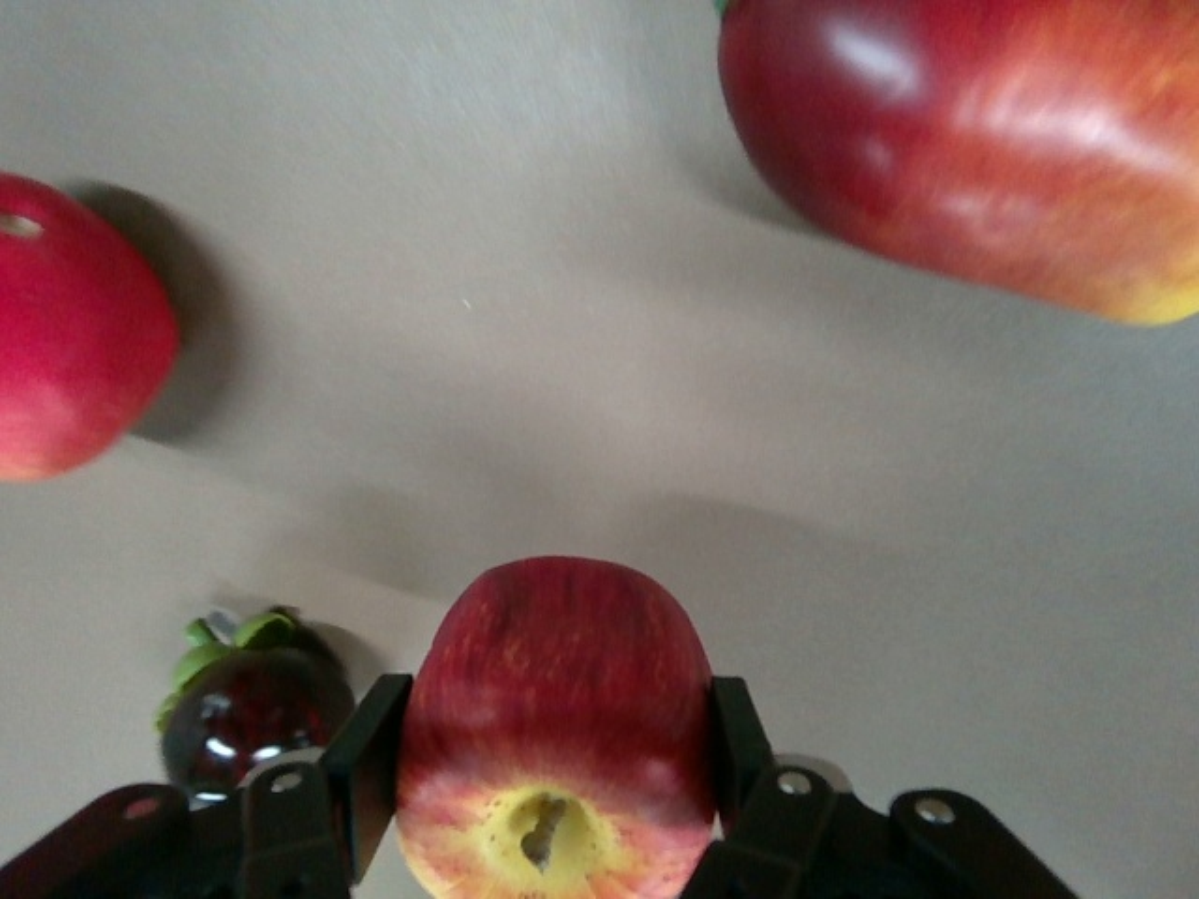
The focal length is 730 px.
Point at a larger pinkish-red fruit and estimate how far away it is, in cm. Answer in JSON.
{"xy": [66, 328], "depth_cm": 17.4}
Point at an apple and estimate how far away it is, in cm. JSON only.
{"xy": [557, 677], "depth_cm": 12.9}
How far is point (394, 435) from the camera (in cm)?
23.2
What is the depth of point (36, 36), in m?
0.20
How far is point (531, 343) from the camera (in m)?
0.21
